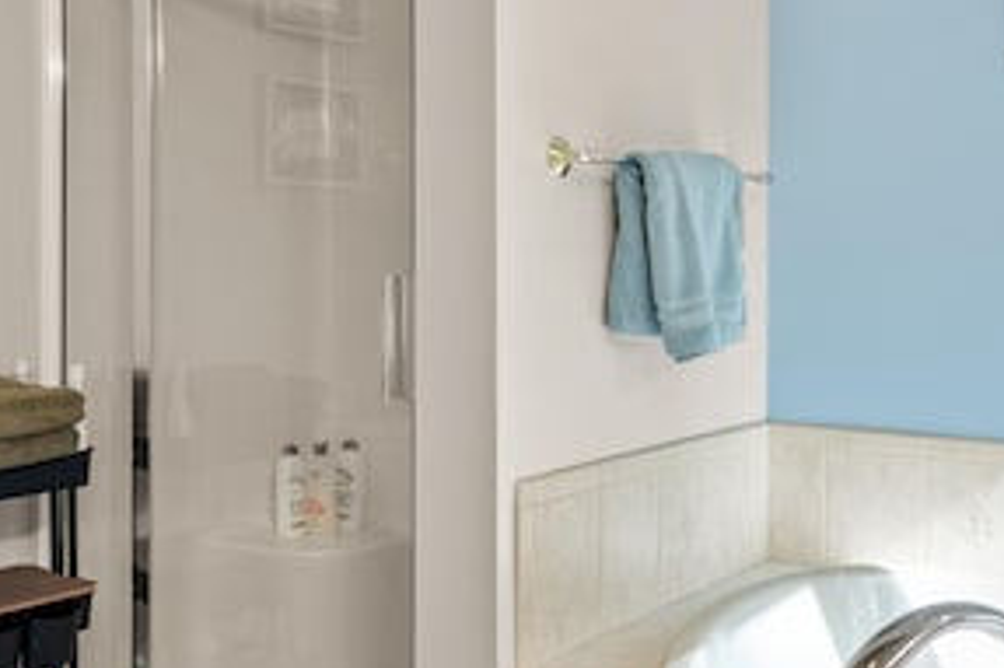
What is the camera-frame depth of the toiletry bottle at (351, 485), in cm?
226.8
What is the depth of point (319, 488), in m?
2.328
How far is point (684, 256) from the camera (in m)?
2.006
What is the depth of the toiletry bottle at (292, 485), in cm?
237.1
